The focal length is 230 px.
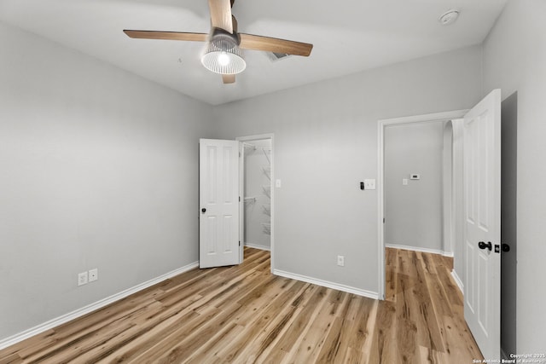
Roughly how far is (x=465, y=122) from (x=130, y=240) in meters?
3.80

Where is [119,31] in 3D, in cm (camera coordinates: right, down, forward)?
(-136, -133, 200)

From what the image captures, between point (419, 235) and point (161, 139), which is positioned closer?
point (161, 139)

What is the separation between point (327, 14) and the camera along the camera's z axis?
178 cm

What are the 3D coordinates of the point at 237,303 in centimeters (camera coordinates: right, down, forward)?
(-40, 135, 253)

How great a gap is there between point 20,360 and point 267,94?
12.0 ft

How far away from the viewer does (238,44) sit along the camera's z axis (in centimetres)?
158

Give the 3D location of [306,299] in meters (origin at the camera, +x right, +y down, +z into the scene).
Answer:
(0.39, 1.36, 2.62)

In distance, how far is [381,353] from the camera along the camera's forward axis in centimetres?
178

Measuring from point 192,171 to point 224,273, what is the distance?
1621 millimetres

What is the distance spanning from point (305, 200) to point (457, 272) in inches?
86.4

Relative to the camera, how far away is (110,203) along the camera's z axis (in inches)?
100

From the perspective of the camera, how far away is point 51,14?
70.1 inches

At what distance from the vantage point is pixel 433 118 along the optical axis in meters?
2.35

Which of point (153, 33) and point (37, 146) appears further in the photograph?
point (37, 146)

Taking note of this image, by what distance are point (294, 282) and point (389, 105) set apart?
98.8 inches

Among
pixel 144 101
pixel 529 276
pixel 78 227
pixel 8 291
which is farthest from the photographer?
pixel 144 101

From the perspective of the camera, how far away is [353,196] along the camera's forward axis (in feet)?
9.03

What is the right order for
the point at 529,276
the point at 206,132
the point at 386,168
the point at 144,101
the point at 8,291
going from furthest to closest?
1. the point at 386,168
2. the point at 206,132
3. the point at 144,101
4. the point at 8,291
5. the point at 529,276

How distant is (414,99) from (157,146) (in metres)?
3.17

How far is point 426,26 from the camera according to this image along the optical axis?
1.92 meters

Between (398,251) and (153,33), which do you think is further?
(398,251)

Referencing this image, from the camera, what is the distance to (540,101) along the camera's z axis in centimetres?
128
